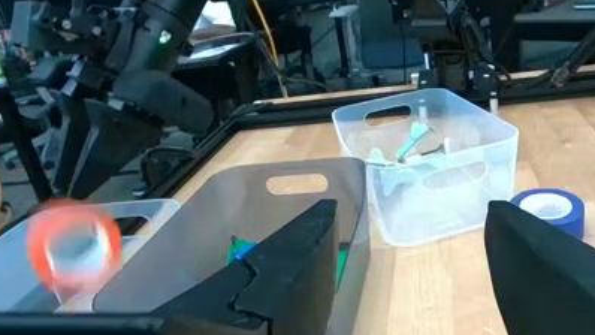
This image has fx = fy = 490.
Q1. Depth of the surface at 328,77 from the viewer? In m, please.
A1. 3.446 m.

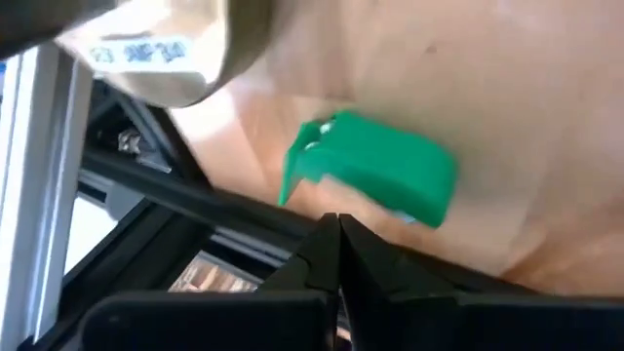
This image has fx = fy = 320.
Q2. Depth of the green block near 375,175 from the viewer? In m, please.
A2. 0.078 m.

